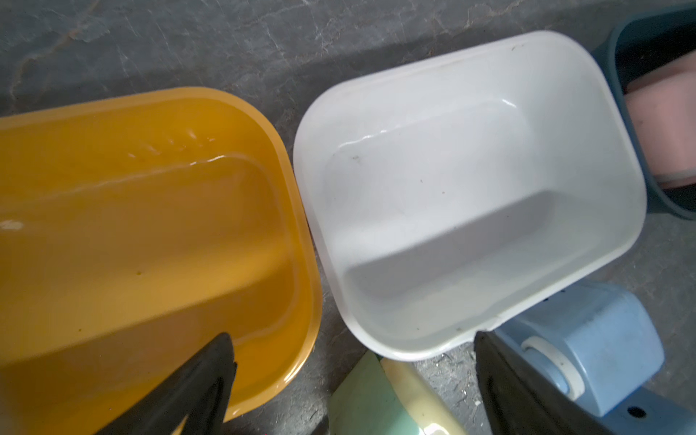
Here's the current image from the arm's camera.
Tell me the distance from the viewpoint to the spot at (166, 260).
18 centimetres
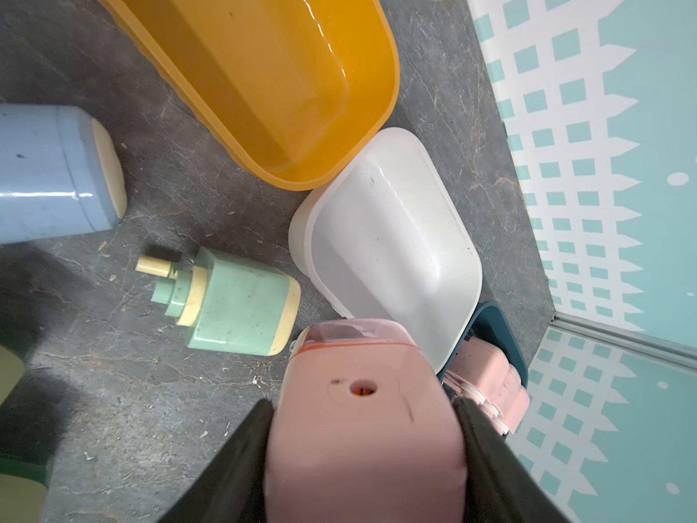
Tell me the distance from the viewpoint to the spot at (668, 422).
53 centimetres
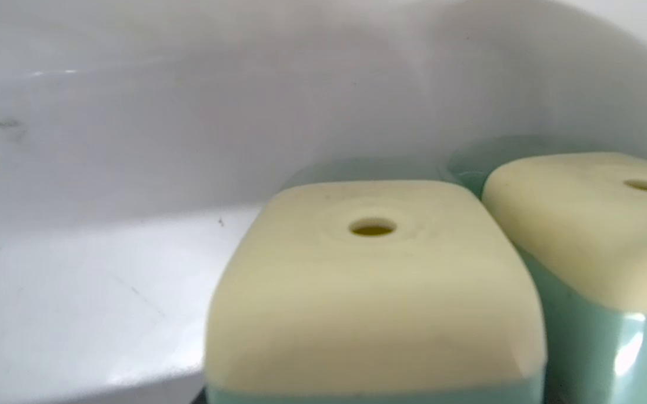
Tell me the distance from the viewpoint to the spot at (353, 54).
12 centimetres
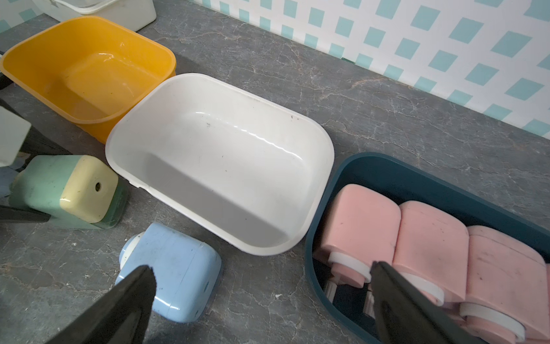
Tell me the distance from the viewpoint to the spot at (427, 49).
39 centimetres
